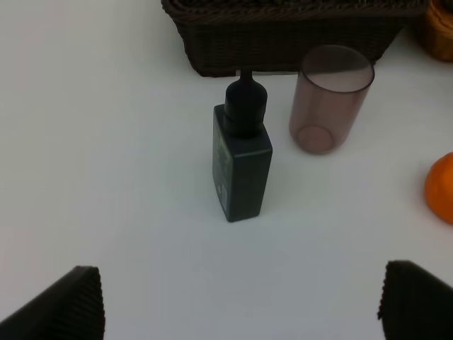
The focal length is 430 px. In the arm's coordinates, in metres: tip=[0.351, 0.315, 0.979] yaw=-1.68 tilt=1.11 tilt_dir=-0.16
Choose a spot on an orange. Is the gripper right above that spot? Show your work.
Orange: pixel (442, 187)
Spot straight below the gripper: below the picture
Error right in the picture ≈ 0.212 m
Error up in the picture ≈ 0.189 m
Picture right, in the arm's axes = (cos(yaw), sin(yaw)) = (cos(-1.68), sin(-1.68)) = (-0.109, -0.994)
Picture up, in the arm's axes = (-sin(yaw), cos(yaw)) = (0.994, -0.109)
Move = error right × picture right + error up × picture up = 0.212 × (-0.109, -0.994) + 0.189 × (0.994, -0.109) = (0.165, -0.231) m
New position = tip + move = (0.351, 0.315) + (0.165, -0.231) = (0.516, 0.084) m
Distance to move = √(0.165² + (-0.231)²) = 0.284 m
Lined up (within 0.02 m)? 0.284 ≥ 0.02, so no
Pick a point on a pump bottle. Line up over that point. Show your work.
Pump bottle: pixel (241, 159)
Spot straight below the gripper: below the picture
Error right in the picture ≈ 0.019 m
Error up in the picture ≈ 0.167 m
Picture right, in the arm's axes = (cos(yaw), sin(yaw)) = (cos(-1.68), sin(-1.68)) = (-0.109, -0.994)
Picture up, in the arm's axes = (-sin(yaw), cos(yaw)) = (0.994, -0.109)
Move = error right × picture right + error up × picture up = 0.019 × (-0.109, -0.994) + 0.167 × (0.994, -0.109) = (0.164, -0.037) m
New position = tip + move = (0.351, 0.315) + (0.164, -0.037) = (0.515, 0.278) m
Distance to move = √(0.164² + (-0.037)²) = 0.168 m
Lined up before moving (within 0.02 m)? 0.168 ≥ 0.02, so no
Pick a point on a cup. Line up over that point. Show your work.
Cup: pixel (329, 98)
Spot straight below the gripper: below the picture
Error right in the picture ≈ 0.102 m
Error up in the picture ≈ 0.245 m
Picture right, in the arm's axes = (cos(yaw), sin(yaw)) = (cos(-1.68), sin(-1.68)) = (-0.109, -0.994)
Picture up, in the arm's axes = (-sin(yaw), cos(yaw)) = (0.994, -0.109)
Move = error right × picture right + error up × picture up = 0.102 × (-0.109, -0.994) + 0.245 × (0.994, -0.109) = (0.232, -0.128) m
New position = tip + move = (0.351, 0.315) + (0.232, -0.128) = (0.583, 0.187) m
Distance to move = √(0.232² + (-0.128)²) = 0.265 m
Lined up before moving (within 0.02 m)? 0.265 ≥ 0.02, so no
